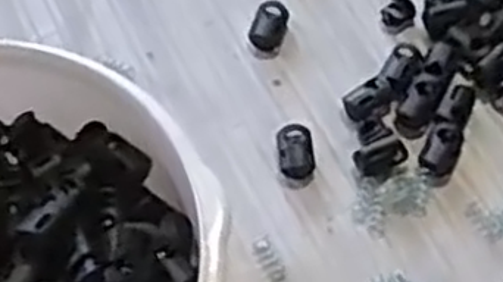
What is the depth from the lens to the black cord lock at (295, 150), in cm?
38.9
